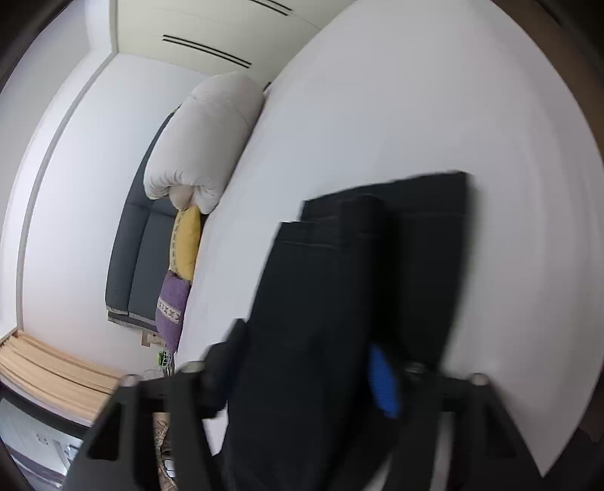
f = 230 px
For my depth test, please say which of the surface at x=393, y=406 and the surface at x=122, y=337 is the farther object.
surface at x=122, y=337
I'd like the distance from the camera to the surface at x=119, y=329. (in inches) A rough figure will do. Number only.
64
Which one is farther, camera-wise: the surface at x=483, y=147 or the surface at x=417, y=140?
surface at x=417, y=140
